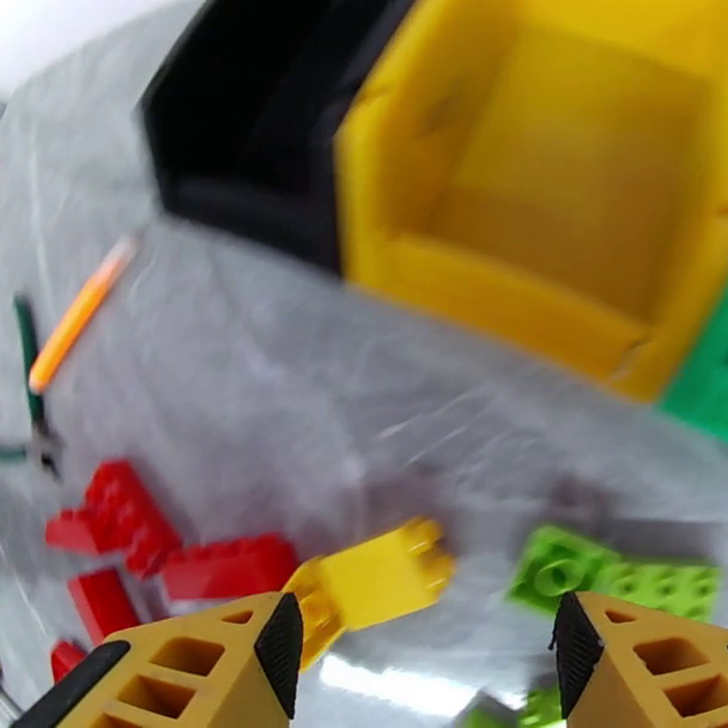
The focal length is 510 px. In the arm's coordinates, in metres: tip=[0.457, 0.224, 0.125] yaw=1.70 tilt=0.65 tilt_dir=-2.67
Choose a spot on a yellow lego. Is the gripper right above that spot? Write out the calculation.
Yellow lego: pixel (381, 581)
Spot straight below the gripper: (499, 520)
Error right in the image ≈ -0.041 m
Error up in the image ≈ -0.021 m
Image right, in the arm's axes = (cos(yaw), sin(yaw)) = (cos(1.70), sin(1.70)) = (-0.129, 0.992)
Image up, in the arm's axes = (-sin(yaw), cos(yaw)) = (-0.992, -0.129)
Move = error right · image right + error up · image up = -0.041 · (-0.129, 0.992) + (-0.021) · (-0.992, -0.129) = (0.026, -0.038) m
Goal = tip + move = (0.457, 0.224) + (0.026, -0.038) = (0.483, 0.186) m
Distance to move = √(0.026² + (-0.038)²) = 0.046 m
Lined up (within 0.02 m)? 0.046 ≥ 0.02, so no
